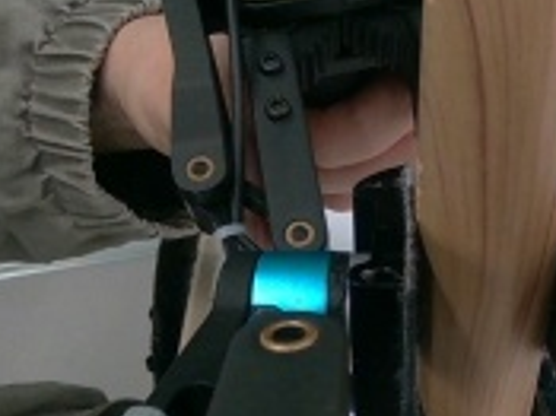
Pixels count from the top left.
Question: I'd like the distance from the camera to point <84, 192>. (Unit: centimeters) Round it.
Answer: 29 centimeters

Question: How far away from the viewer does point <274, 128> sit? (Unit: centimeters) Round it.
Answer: 14 centimeters

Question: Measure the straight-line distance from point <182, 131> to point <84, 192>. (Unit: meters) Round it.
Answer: 0.15 meters

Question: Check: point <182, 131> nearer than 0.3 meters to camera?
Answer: yep

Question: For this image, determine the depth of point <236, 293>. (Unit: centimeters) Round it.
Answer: 8 centimeters

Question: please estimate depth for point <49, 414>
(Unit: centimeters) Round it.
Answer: 42 centimeters

